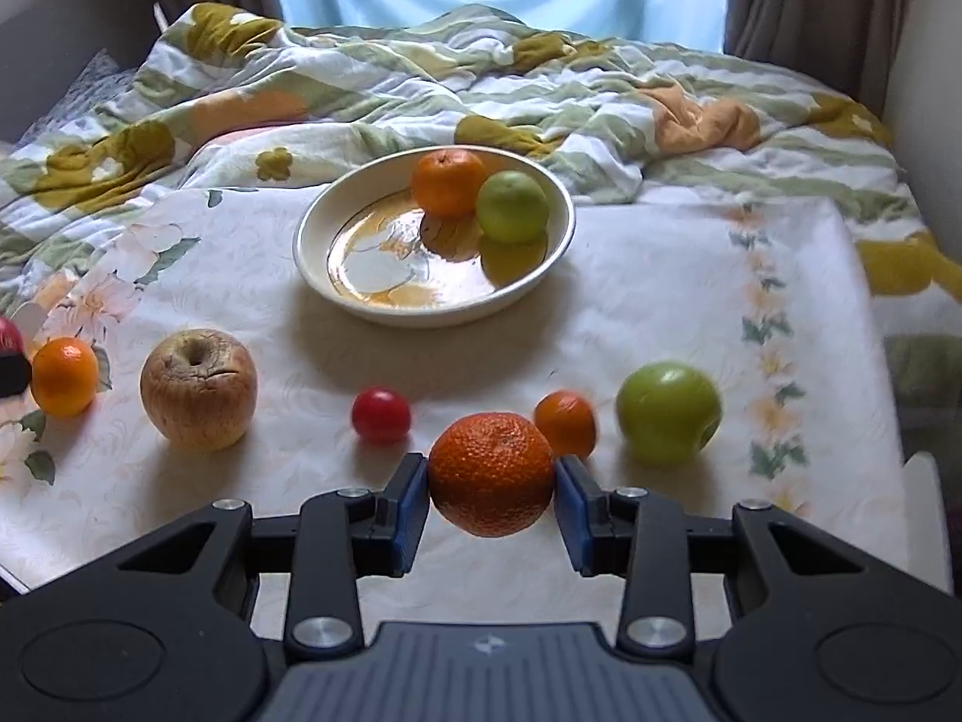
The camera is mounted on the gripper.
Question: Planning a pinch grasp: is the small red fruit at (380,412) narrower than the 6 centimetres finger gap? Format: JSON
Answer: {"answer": true}

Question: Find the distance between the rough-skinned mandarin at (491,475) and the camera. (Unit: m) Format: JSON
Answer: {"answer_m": 0.127}

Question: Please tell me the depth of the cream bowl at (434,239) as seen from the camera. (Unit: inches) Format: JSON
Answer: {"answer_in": 16.2}

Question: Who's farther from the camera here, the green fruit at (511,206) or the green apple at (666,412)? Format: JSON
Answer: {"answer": "green fruit"}

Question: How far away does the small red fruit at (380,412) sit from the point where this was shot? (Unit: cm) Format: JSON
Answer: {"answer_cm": 28.8}

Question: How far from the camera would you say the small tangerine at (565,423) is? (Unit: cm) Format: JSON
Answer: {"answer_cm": 27.0}

